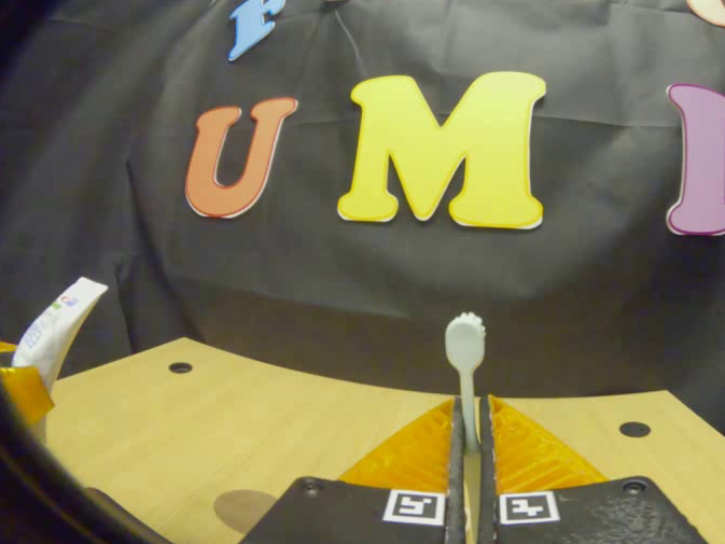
Check if the surface at (x=218, y=162) is closer to camera than the surface at (x=633, y=189).
=> No.
Would you say the surface at (x=423, y=276) sits under 43 inches away from the camera?
=> Yes.
Can you tell how far the surface at (x=582, y=331) is from the camera (inches)? Digits only.
=> 18.4
Work out how far the surface at (x=633, y=189) is from the surface at (x=218, y=162). Report lengths in inches. Digits only.
=> 32.5
What's the depth of the surface at (x=258, y=205) in this frame (inches)? Digits only.
=> 25.8
